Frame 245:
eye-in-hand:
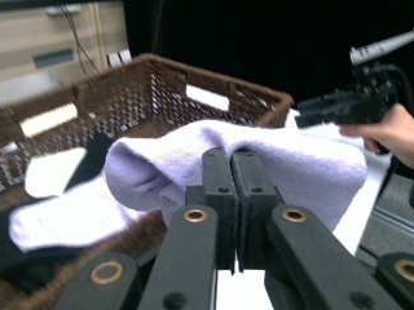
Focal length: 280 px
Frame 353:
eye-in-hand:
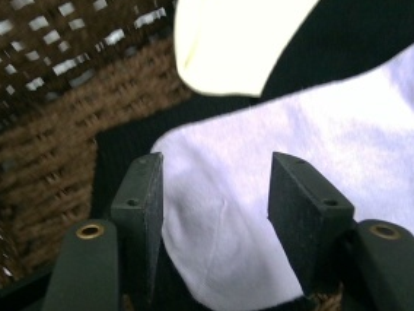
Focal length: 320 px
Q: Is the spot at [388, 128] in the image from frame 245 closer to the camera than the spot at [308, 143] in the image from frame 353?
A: Nope.
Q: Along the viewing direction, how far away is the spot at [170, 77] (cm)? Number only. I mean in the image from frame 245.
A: 46.3
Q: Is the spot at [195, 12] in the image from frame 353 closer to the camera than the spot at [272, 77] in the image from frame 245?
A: Yep.
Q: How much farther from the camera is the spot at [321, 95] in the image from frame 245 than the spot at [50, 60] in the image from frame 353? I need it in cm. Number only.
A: 107.6
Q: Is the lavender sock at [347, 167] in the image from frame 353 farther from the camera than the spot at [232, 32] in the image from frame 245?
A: Nope.
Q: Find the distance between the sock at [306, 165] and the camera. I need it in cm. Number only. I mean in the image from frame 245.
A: 11.4
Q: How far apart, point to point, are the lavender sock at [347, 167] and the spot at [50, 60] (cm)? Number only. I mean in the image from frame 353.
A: 15.0
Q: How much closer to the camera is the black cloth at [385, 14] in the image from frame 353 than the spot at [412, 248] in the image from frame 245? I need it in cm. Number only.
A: 117.4
